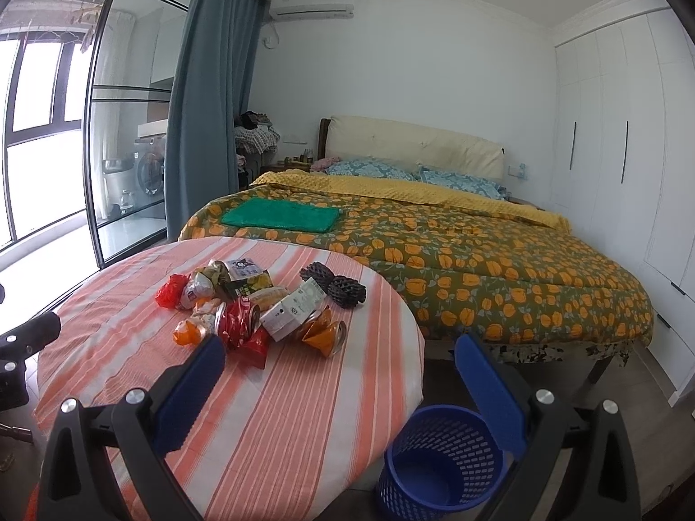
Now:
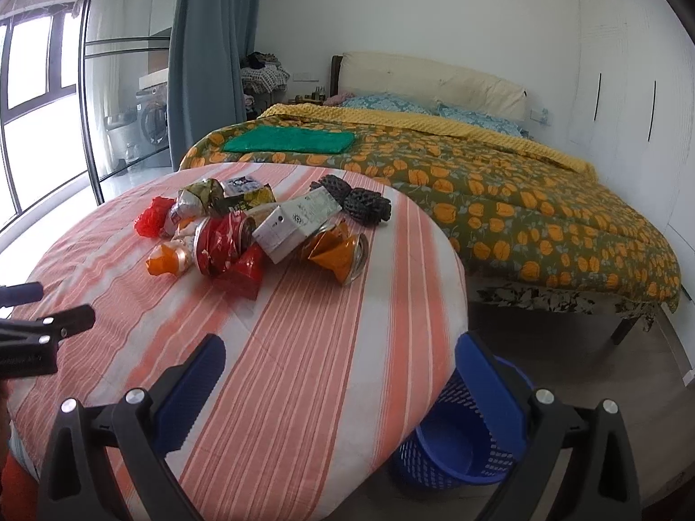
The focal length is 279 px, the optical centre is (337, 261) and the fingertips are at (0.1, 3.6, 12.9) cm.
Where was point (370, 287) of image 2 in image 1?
[347, 360]
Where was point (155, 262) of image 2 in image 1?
[182, 336]
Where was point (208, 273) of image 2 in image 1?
[227, 348]
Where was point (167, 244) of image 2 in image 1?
[190, 321]
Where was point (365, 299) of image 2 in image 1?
[343, 369]
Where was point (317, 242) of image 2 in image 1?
[308, 329]
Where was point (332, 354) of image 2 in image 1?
[319, 407]
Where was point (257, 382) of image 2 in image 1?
[268, 426]
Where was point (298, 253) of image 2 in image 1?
[293, 334]
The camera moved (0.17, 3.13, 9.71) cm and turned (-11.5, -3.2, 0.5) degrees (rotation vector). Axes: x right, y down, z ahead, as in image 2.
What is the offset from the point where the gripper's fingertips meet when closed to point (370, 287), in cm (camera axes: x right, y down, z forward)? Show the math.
In image 1: (347, 360)
Lens distortion: too large to triangulate
Depth by eye ~ 27.6 cm
Right of the camera = (x - centre x) * depth / focal length = (370 - 337) * 27.6 / 279 = 3.3 cm
Down from the camera = (y - centre y) * depth / focal length = (287 - 261) * 27.6 / 279 = 2.6 cm
From the fingertips = (right, down, depth) - fingertips = (3.3, 2.6, 27.6) - (0.1, 3.6, 12.9) = (3.2, -1.0, 14.7) cm
Between the fingers? no
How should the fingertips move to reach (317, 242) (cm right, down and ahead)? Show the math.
In image 1: (308, 329)
Lens distortion: small
Corrected for the turn = (308, 329) rotated by (11.5, 3.2, -0.5) degrees = (325, 272)
Disparity in y = 272 - 242 = 30 px
Pixels from centre = 272 - 261 = 11 px
Depth = (focal length * move down - pixels from centre * move ahead) / disparity = (279 * 3.13 - 11 * 9.71) / 30 = (873.27 - 106.81) / 30 = 766.46 / 30 = 25.5 cm
Right of the camera = (x - centre x) * depth / focal length = (317 - 337) * 25.5 / 279 = -1.8 cm
Down from the camera = (y - centre y) * depth / focal length = (242 - 261) * 25.5 / 279 = -1.7 cm
From the fingertips = (right, down, depth) - fingertips = (-1.8, -1.7, 25.5) - (0.1, 3.6, 12.9) = (-1.9, -5.3, 12.6) cm
Between the fingers? no
